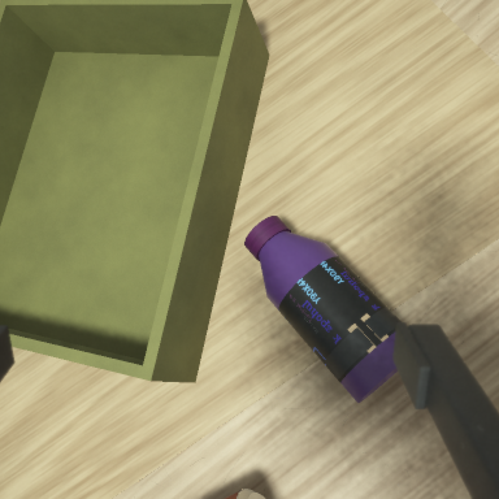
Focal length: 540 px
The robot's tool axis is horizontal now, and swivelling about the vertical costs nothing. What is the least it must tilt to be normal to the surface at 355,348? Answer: 78°
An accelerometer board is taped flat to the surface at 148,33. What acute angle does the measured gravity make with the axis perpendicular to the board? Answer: 90°
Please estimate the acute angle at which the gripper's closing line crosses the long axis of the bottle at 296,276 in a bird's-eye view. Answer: 51°
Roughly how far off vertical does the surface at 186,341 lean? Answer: 0°
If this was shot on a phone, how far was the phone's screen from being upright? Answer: 68°
